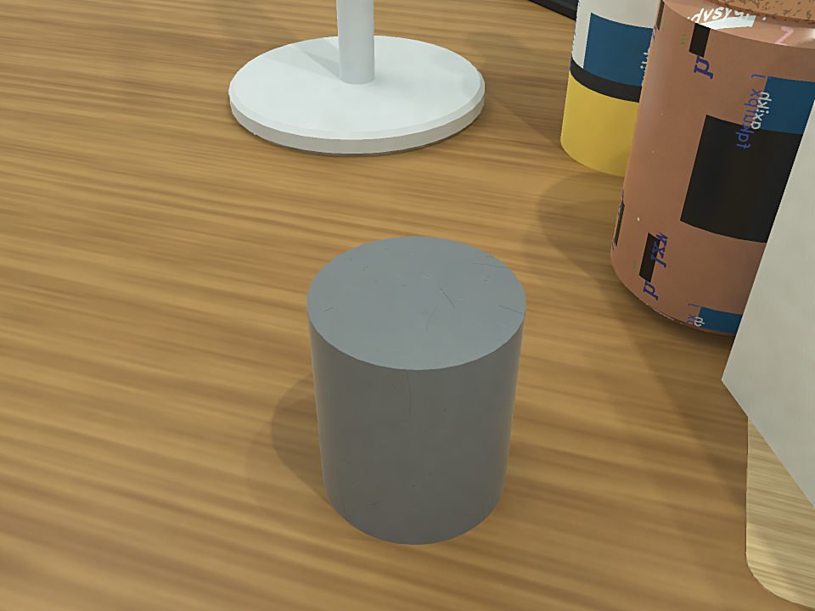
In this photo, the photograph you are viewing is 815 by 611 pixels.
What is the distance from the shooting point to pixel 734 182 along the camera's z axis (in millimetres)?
264

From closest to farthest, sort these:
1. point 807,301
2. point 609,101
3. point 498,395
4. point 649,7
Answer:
point 498,395
point 807,301
point 649,7
point 609,101

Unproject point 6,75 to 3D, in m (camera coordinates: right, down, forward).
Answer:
(-0.255, -0.147, 0.508)

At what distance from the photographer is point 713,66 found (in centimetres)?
25.0

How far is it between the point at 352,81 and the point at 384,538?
304 mm

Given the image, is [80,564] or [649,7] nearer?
[80,564]

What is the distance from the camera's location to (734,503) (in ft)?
0.799

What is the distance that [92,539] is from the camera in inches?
9.16

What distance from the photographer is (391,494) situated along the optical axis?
0.718 ft

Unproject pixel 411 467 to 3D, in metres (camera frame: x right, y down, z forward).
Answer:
(0.001, 0.043, 0.211)

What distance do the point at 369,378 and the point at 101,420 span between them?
0.123 m

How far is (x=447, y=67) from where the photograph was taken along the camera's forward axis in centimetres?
48.4

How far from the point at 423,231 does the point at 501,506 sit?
0.512 feet

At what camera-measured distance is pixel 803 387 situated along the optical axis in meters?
0.240

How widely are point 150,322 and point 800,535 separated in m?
0.237

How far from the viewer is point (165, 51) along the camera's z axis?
21.34 inches

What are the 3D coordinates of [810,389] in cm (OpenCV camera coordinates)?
(12.0, 2.5, 23.7)

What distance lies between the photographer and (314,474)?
9.92 inches

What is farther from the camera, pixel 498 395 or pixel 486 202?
pixel 486 202

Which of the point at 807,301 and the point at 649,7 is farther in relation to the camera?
the point at 649,7

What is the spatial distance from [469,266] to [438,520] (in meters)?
0.073

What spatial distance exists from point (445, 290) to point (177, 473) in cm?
10.8

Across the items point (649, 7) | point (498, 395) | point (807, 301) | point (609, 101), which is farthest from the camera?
point (609, 101)
